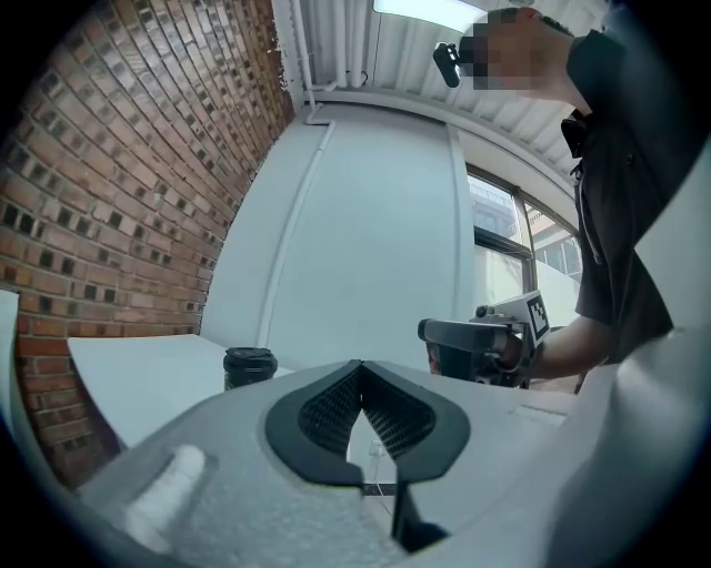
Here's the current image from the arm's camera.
Prompt: Judging by depth only, is the point at x=214, y=224 nearer to the viewer than the point at x=432, y=133? Reply YES or NO.
Response: YES

Prompt: closer one? the point at x=409, y=376 / the point at x=417, y=241
Response: the point at x=409, y=376

Prompt: What depth would a depth sensor at the camera report for the point at x=449, y=188 (cm)?
Response: approx. 90cm

Prompt: If I'm looking through this camera, how far away is the point at x=409, y=407 (cm)?
Response: approx. 6cm

Prompt: distance camera the point at x=334, y=161
(in cm)
Response: approx. 91cm

